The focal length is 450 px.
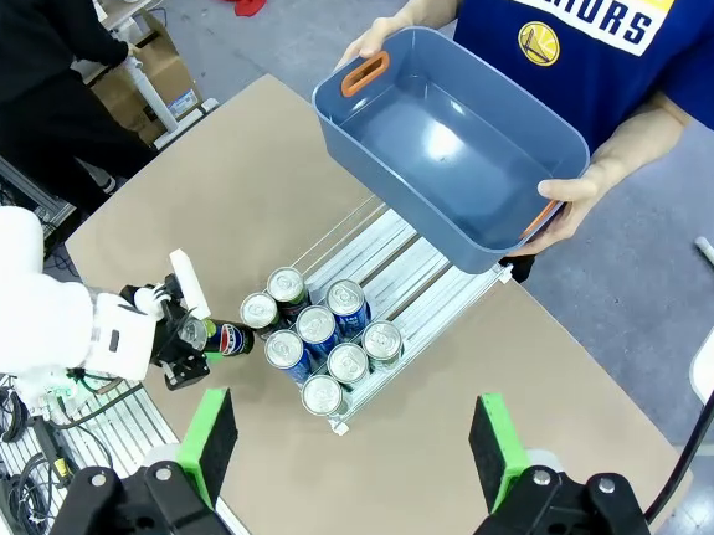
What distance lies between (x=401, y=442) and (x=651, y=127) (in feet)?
1.921

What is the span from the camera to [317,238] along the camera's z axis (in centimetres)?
77.9

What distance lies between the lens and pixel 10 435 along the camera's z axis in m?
0.790

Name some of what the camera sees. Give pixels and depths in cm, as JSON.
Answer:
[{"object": "tub", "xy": [447, 142], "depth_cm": 56.3}]

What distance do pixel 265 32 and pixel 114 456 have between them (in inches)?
87.29

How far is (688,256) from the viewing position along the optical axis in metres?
1.528

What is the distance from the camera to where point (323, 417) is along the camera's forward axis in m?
0.671

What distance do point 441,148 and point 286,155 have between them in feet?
1.262

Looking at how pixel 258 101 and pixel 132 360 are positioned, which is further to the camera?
pixel 258 101

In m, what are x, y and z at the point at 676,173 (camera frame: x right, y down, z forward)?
(1.474, -0.442, 1.658)

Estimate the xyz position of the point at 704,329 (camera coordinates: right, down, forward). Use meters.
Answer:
(1.428, 0.243, 1.422)

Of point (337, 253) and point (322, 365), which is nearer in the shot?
point (322, 365)

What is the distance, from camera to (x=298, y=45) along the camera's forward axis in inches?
84.47

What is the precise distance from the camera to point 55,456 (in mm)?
752

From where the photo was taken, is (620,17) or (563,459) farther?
(563,459)

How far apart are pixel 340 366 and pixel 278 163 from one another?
1.501ft

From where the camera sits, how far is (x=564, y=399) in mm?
643

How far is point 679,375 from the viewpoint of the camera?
1381 millimetres
